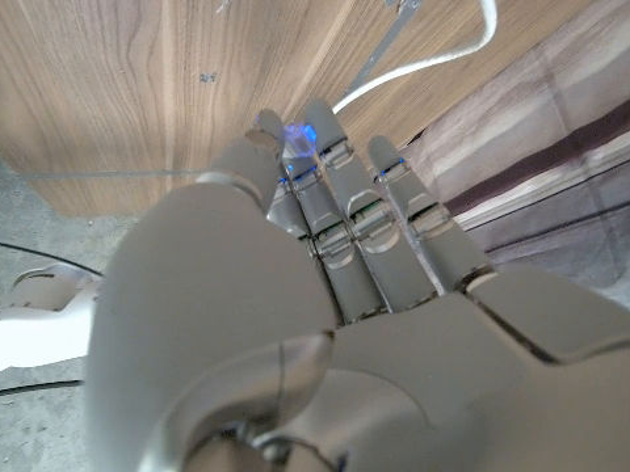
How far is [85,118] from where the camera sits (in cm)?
39.3

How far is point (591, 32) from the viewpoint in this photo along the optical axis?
1.306 ft

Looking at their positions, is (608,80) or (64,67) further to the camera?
(608,80)

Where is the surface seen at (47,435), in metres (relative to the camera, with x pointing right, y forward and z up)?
(-0.536, 0.589, -0.370)

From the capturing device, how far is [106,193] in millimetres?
604

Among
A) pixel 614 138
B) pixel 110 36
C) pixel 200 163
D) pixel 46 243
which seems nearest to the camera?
pixel 110 36

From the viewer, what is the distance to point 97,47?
0.997 ft

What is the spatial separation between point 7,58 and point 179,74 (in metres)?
0.152

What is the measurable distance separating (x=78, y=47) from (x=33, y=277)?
0.217 m

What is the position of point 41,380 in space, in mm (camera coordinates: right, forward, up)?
(-558, 602, -273)

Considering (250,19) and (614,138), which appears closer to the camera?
(250,19)

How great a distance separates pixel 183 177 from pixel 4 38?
34.5 centimetres

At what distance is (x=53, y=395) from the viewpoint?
1.993ft

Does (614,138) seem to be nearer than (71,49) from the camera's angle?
No

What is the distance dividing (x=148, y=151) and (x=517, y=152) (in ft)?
2.034

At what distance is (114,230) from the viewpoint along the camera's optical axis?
0.720 m

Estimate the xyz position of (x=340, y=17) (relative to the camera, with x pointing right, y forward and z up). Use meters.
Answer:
(0.029, 0.335, 0.226)

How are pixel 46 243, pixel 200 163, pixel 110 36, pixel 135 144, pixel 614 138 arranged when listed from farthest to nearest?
pixel 46 243 > pixel 200 163 > pixel 135 144 > pixel 614 138 > pixel 110 36

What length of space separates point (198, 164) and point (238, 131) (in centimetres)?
12.8

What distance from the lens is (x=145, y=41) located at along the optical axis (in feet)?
1.012

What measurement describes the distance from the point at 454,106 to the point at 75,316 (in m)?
0.672

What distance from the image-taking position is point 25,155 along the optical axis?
43.5 cm

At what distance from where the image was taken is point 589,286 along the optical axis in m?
0.401
